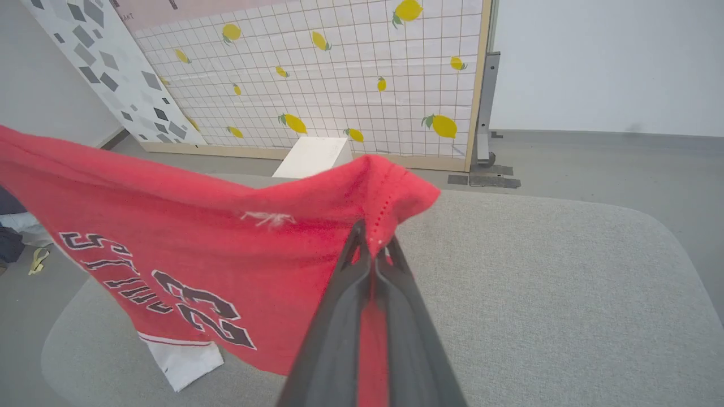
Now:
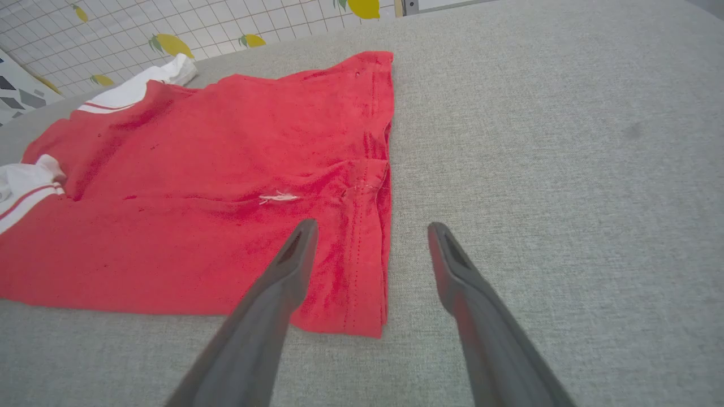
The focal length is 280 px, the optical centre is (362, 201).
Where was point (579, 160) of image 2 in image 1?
[542, 356]
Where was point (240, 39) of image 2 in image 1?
[344, 130]
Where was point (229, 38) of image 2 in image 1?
[337, 127]
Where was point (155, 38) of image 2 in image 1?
[283, 116]
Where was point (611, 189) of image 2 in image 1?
[552, 378]
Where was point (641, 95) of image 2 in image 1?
[593, 323]
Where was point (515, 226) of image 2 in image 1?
[499, 383]
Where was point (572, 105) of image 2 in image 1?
[551, 319]
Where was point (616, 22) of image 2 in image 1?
[604, 259]
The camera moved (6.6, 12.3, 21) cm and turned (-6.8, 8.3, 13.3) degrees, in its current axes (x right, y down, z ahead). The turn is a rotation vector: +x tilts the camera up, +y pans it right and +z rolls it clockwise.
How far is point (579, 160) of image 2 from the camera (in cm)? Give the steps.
Same point in image 1: (542, 356)
Lens distortion: small
Corrected for the turn = (542, 356) rotated by (6.8, -8.3, -13.3) degrees = (506, 270)
Parallax in y = 270 - 160 = 110 px
Pixels from centre = 270 - 201 = 69 px
Depth = (focal length * move down - pixels from centre * move ahead) / parallax = (280 * 12.3 - 69 * 21) / 110 = (3444 - 1449) / 110 = 1995 / 110 = 18.1 cm
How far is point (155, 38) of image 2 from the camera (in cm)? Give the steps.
Same point in image 1: (283, 116)
Lens distortion: too large to triangulate
Depth: about 82.1 cm
